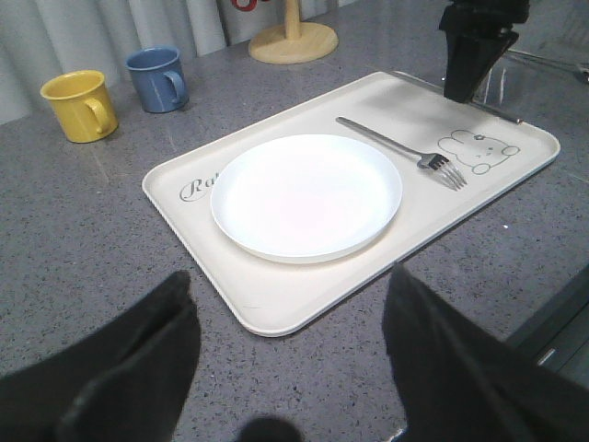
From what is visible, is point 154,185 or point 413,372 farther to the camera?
point 154,185

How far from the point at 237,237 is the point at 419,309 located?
324mm

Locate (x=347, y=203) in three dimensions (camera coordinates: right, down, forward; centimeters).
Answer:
(5.0, 0.2, 43.5)

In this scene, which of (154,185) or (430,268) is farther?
(154,185)

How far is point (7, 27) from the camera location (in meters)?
0.621

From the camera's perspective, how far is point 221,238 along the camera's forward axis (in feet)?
1.380

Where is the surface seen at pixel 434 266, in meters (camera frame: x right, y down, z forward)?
(0.115, 0.054, 0.373)

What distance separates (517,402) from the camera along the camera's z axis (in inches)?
2.57

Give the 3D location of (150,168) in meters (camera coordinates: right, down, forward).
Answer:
(-0.169, -0.038, 0.529)

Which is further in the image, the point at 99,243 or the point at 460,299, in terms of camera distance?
the point at 99,243

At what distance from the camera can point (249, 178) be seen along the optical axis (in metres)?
0.477

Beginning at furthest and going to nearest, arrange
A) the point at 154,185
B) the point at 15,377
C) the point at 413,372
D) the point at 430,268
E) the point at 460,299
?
1. the point at 154,185
2. the point at 430,268
3. the point at 460,299
4. the point at 413,372
5. the point at 15,377

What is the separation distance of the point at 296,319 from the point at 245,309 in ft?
0.142

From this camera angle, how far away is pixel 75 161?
0.557 m

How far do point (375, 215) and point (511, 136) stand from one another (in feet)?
0.654

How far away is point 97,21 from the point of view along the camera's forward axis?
673mm

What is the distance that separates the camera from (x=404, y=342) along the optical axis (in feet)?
0.333

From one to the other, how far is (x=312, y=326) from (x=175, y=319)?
259mm

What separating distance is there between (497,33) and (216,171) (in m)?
0.309

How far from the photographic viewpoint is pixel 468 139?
0.503 m

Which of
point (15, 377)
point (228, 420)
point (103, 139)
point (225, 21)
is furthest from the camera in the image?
point (225, 21)

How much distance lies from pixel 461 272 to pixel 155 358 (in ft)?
1.066

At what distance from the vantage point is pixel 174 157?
541mm
